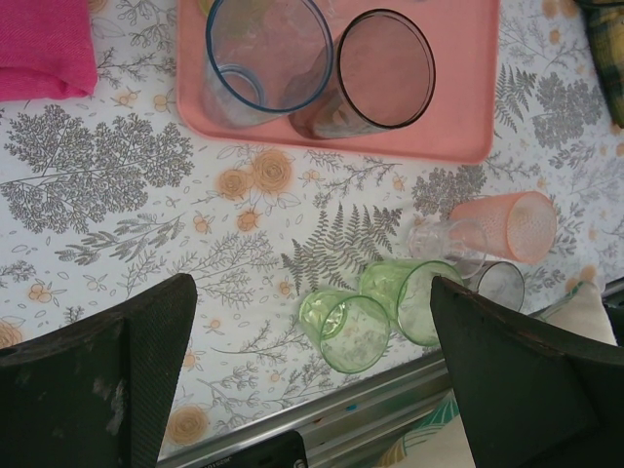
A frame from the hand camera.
In terms of distance from the camera, by what margin does the spot at pixel column 476, row 102 exceed the spot at pixel column 316, row 326? Measure in centimeters. Number only.
=> 13.0
Does the camera see the spot at pixel column 360, row 439 from a shorter distance than the spot at pixel column 95, row 45? Yes or no?
=> No.
camera to the spot at pixel column 384, row 194 distance pls
Measure in centimeters. Number only.
=> 44.2
